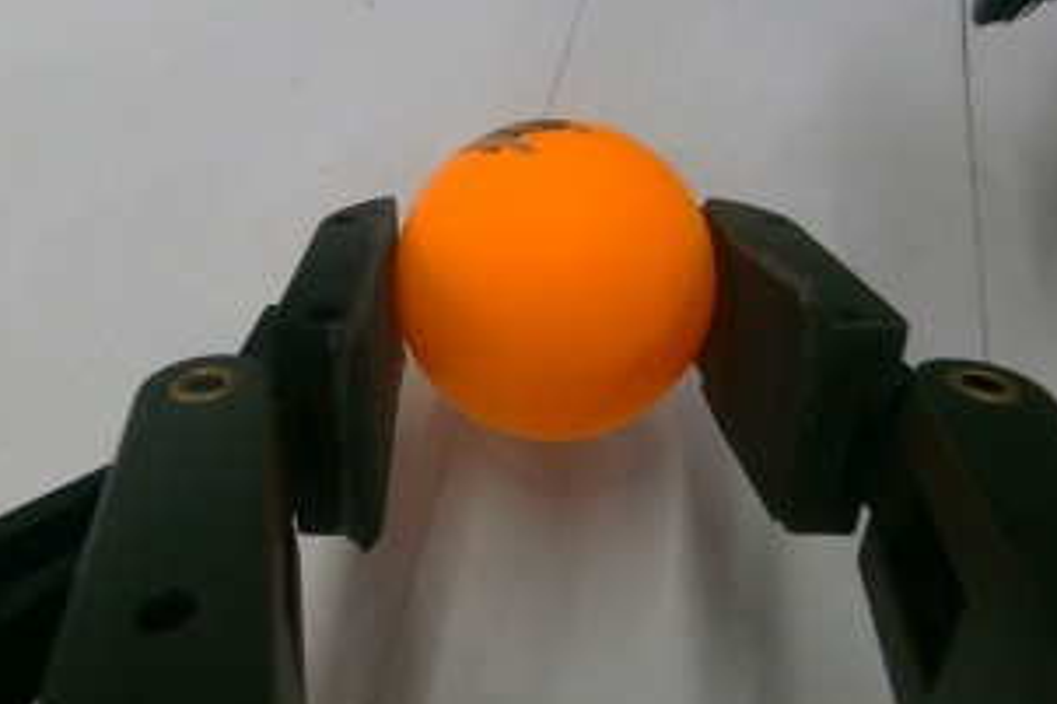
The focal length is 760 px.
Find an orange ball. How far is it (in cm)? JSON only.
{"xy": [554, 246], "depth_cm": 7.5}
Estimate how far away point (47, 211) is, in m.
0.131
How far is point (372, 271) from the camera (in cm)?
8.2
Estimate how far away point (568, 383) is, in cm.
7.8
